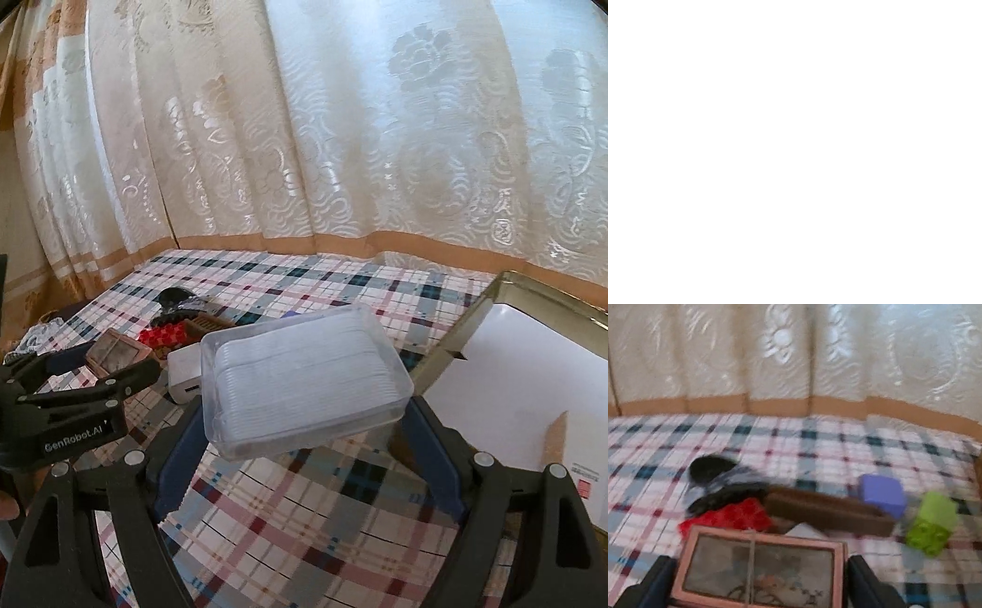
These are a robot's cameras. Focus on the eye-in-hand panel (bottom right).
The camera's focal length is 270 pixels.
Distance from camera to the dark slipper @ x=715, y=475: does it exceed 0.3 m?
Nope

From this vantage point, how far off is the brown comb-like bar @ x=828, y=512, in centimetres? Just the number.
18.3

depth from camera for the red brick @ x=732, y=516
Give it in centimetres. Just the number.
17.9

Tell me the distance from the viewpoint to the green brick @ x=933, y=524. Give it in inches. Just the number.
6.7

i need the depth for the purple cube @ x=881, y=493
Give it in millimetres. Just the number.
215

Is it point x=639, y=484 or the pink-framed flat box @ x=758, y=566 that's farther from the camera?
point x=639, y=484

